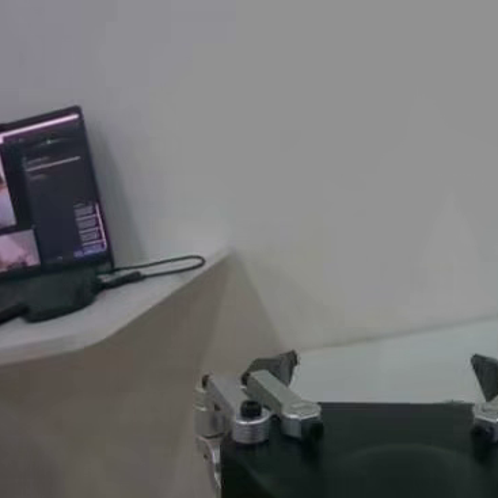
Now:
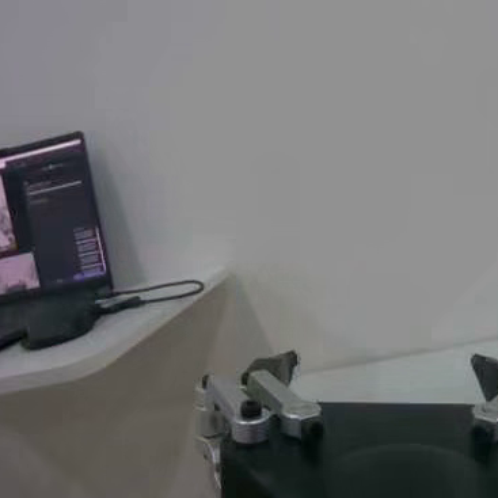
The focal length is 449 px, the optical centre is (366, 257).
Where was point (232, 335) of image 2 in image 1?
[234, 313]
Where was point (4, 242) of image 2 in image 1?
[4, 218]
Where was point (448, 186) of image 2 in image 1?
[452, 161]
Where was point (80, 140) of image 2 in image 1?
[78, 114]
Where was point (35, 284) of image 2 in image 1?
[36, 261]
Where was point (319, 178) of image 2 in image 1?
[321, 153]
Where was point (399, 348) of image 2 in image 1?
[402, 325]
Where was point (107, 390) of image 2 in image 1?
[110, 367]
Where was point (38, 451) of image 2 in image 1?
[43, 428]
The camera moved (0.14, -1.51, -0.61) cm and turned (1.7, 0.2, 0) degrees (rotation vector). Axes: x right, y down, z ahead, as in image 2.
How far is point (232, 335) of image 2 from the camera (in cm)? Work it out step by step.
Same point in image 1: (234, 313)
Lens distortion: small
Without the rotation = (234, 313) rotated by (-1.7, -0.2, 0) degrees = (232, 327)
Shift in y = 327 - 335 = -8 px, too small to triangulate
Depth by eye ≈ 71.9 cm
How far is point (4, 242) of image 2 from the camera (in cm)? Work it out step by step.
Same point in image 1: (4, 218)
Lens distortion: too large to triangulate
Depth by eye ≈ 69.8 cm
